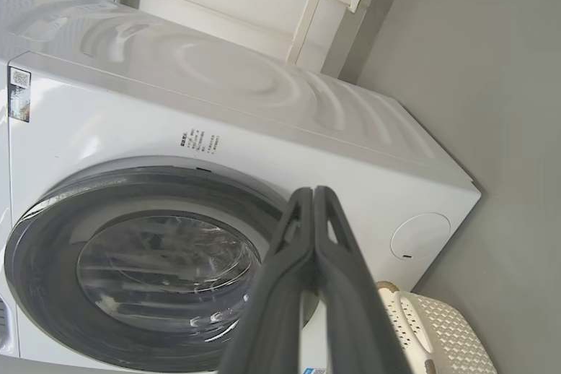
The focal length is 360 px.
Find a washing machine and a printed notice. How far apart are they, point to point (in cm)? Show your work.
Washing machine: at (121, 143), depth ≈ 41.2 cm
Printed notice: at (202, 141), depth ≈ 43.0 cm
Gap across the image ≈ 8.9 cm
Depth gap = 43.0 − 41.2 = 1.8 cm
Straight-line distance = √(gap across the image² + depth gap²) = √(8.9² + 1.8²) = 9.1 cm
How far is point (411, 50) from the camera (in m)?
0.928
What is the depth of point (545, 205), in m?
0.479
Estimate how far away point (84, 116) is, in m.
0.393
